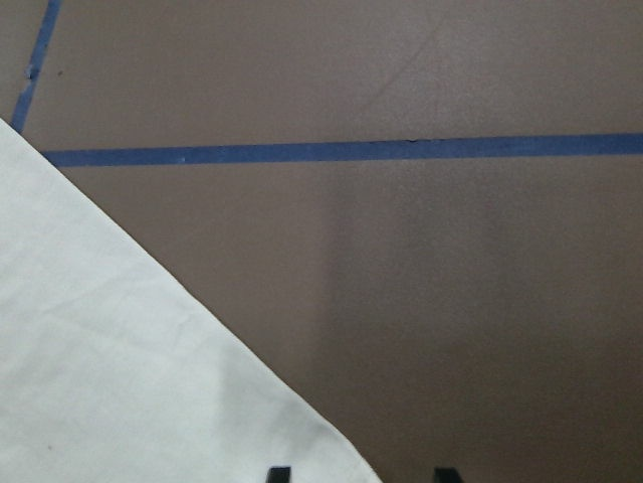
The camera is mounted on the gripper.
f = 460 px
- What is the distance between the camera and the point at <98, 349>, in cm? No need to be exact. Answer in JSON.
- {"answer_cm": 22}
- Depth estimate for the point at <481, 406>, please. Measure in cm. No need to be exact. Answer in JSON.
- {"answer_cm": 18}
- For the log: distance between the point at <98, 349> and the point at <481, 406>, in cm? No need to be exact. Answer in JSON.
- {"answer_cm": 17}
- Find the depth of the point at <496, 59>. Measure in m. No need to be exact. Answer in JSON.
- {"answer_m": 0.23}
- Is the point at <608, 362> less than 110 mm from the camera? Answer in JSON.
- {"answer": false}
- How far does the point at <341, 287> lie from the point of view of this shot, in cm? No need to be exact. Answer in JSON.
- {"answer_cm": 21}
